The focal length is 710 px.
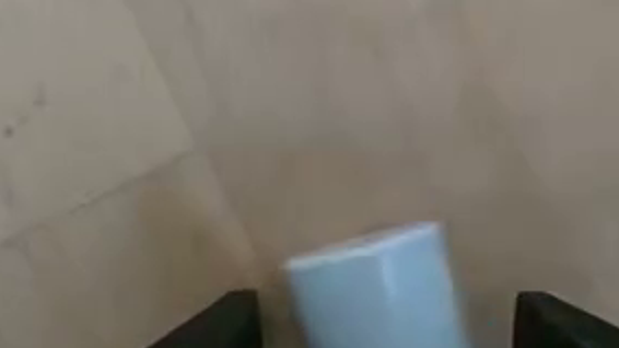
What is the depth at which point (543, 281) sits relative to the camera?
0.111 meters

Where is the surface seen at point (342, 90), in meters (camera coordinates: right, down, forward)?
(0.005, -0.012, 0.107)

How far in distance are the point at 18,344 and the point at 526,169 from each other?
0.080 meters

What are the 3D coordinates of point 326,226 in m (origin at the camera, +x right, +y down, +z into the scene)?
(0.003, 0.008, 0.106)

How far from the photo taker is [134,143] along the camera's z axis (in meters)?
0.103

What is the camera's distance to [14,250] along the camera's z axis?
0.328ft

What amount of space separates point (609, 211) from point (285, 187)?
0.052m

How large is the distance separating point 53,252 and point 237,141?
0.031 metres

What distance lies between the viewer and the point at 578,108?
0.112 metres

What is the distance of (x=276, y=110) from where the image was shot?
0.106 meters

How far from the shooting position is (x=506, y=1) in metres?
0.111

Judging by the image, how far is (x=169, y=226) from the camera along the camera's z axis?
0.103m

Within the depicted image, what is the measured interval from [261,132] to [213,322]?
2.9 centimetres

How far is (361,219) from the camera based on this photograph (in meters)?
0.107

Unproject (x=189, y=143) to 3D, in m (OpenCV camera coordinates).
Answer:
(-0.018, -0.004, 0.104)

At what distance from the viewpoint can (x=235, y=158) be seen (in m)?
0.105

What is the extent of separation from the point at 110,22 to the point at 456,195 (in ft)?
0.189
